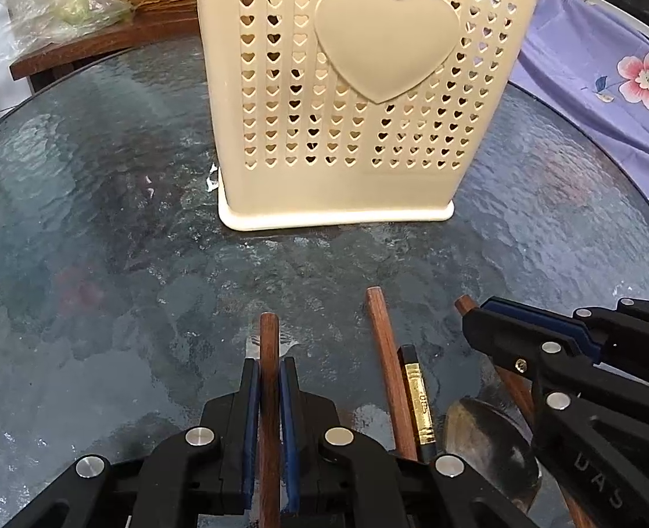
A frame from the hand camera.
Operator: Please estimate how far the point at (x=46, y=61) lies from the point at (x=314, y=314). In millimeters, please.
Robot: 707 mm.
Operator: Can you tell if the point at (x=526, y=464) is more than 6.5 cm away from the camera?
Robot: Yes.
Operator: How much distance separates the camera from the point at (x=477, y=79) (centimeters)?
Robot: 12.9 cm.
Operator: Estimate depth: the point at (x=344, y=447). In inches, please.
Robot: 2.9 in.
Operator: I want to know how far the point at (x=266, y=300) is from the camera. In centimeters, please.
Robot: 15.2 cm.
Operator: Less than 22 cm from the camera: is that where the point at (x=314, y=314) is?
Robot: Yes.
